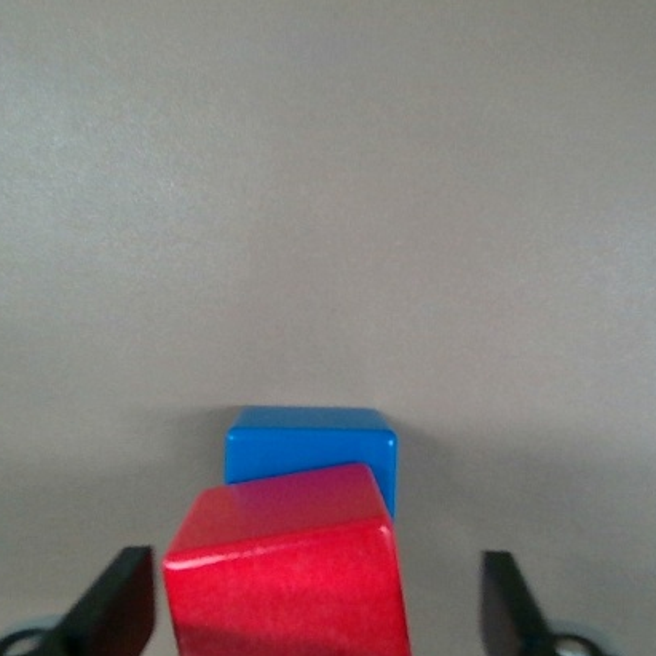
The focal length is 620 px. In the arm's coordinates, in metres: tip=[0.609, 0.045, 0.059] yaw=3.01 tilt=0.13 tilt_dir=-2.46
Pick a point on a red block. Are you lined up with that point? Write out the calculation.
Red block: at (289, 608)
Where the gripper would land: (324, 572)
Offset right in the picture ≈ -0.008 m
Offset up in the picture ≈ 0.005 m (as if seen from straight overhead; perspective puts the point's pixel below the landing spot)
Picture right, in the arm's axes = (cos(yaw), sin(yaw)) = (cos(3.01), sin(3.01)) = (-0.991, 0.131)
Picture up, in the arm's axes = (-sin(yaw), cos(yaw)) = (-0.131, -0.991)
Move = offset right * picture right + offset up * picture up = -0.008 * (-0.991, 0.131) + 0.005 * (-0.131, -0.991) = (0.007, -0.006) m
New position = tip + move = (0.609, 0.045) + (0.007, -0.006) = (0.616, 0.039) m
Distance to move = sqrt(0.007^2 + (-0.006)^2) = 0.009 m
Lined up (within 0.02 m)? 0.009 < 0.02, so yes
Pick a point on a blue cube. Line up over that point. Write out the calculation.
Blue cube: at (313, 449)
Where the gripper would land: (324, 572)
Offset right in the picture ≈ -0.002 m
Offset up in the picture ≈ 0.030 m
Picture right, in the arm's axes = (cos(yaw), sin(yaw)) = (cos(3.01), sin(3.01)) = (-0.991, 0.131)
Picture up, in the arm's axes = (-sin(yaw), cos(yaw)) = (-0.131, -0.991)
Move = offset right * picture right + offset up * picture up = -0.002 * (-0.991, 0.131) + 0.030 * (-0.131, -0.991) = (-0.002, -0.030) m
New position = tip + move = (0.609, 0.045) + (-0.002, -0.030) = (0.607, 0.015) m
Distance to move = sqrt((-0.002)^2 + (-0.030)^2) = 0.030 m
Lined up to begin with (within 0.02 m)? 0.030 >= 0.02, so no
